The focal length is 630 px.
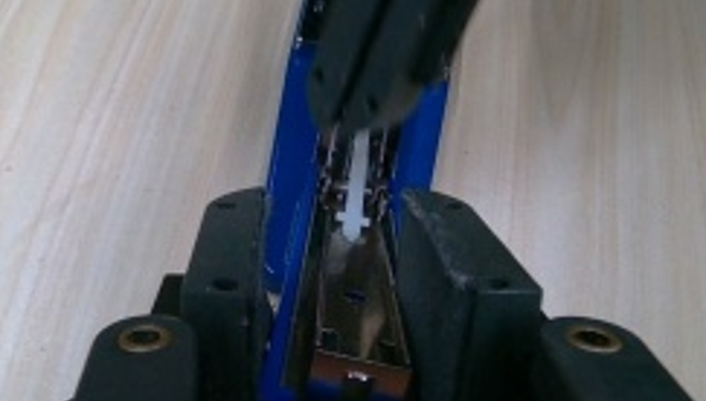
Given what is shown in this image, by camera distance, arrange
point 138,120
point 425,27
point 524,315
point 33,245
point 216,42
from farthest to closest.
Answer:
point 216,42
point 138,120
point 33,245
point 425,27
point 524,315

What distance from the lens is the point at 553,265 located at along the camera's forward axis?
0.684ft

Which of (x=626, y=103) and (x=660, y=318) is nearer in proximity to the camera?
(x=660, y=318)

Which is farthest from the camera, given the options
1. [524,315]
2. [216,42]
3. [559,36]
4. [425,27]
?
[559,36]

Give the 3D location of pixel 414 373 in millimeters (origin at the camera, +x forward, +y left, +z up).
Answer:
(81, -8, -22)

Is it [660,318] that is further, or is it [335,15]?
[660,318]

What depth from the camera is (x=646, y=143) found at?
238mm

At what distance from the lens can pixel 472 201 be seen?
216 millimetres

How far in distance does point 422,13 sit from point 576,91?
0.425 ft

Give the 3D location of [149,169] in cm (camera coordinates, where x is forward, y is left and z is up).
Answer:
(20.4, 6.7, 1.0)

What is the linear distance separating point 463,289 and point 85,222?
0.154m

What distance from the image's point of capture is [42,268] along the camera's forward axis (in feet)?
0.600

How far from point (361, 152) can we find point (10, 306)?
118 millimetres

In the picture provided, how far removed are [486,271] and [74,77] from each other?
0.627 ft

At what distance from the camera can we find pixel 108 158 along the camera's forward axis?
205 mm

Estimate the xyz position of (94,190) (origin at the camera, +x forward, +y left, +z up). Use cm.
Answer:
(19.8, 8.4, 0.3)

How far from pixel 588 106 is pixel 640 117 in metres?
0.019

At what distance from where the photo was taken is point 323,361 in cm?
7.8

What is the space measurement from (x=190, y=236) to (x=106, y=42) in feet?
0.284

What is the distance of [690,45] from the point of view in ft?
0.877

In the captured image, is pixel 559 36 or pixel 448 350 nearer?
pixel 448 350

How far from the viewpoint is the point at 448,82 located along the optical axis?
0.749 feet

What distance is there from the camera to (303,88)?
21.5 centimetres
